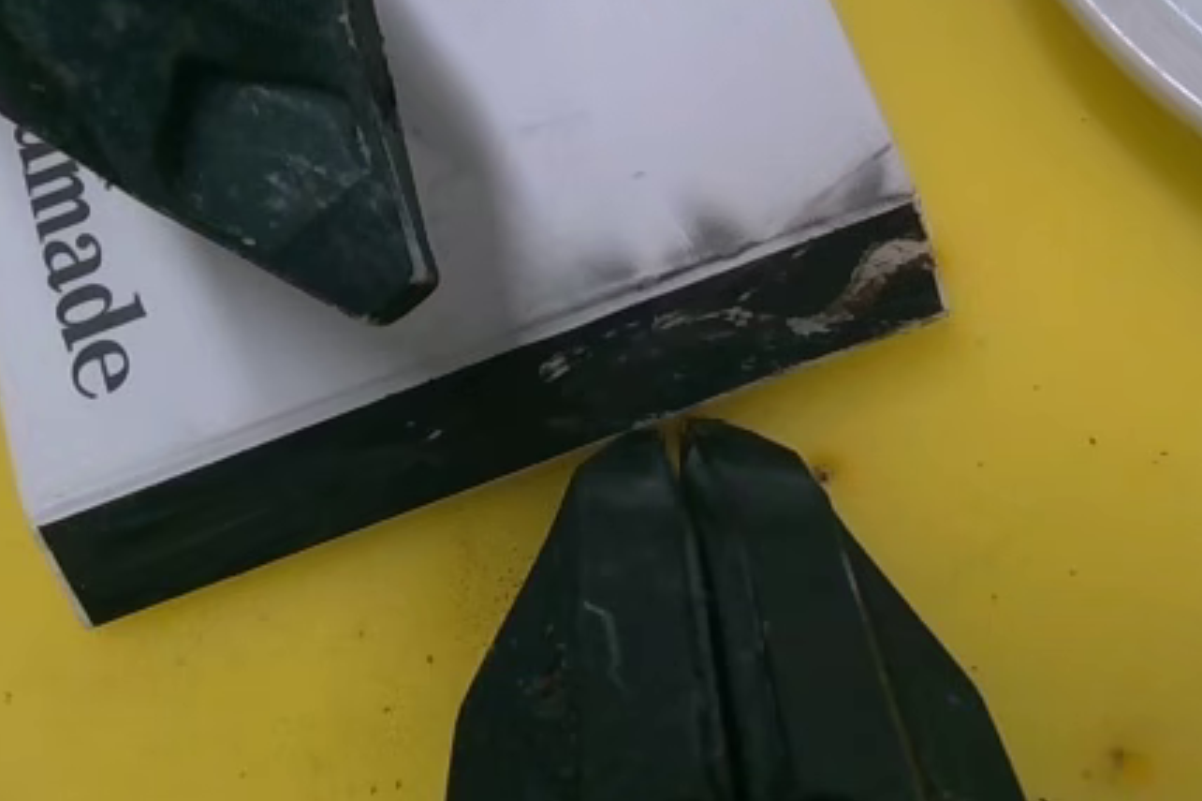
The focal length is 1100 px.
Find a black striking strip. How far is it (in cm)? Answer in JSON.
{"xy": [824, 296], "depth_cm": 10.1}
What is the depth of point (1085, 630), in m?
0.096
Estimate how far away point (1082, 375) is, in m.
0.104
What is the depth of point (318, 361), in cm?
10.1
